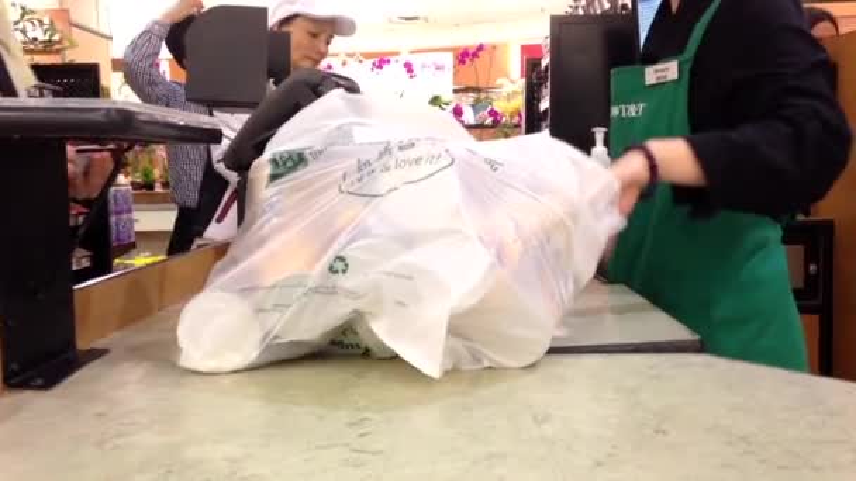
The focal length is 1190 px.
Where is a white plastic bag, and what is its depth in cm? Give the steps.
Pixel: (403, 244)
Edge pixels: (183, 311), (614, 210)
Size in pixels = √((614 - 183)² + (311 - 210)²) = 443 px
Physical size ≈ 45.0 cm
Distance from the camera = focal length × physical size / size in pixels = 1190 × 45.0 / 443 = 120.9 cm
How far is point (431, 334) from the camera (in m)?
1.140
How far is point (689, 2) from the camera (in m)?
1.623
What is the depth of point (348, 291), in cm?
117.4
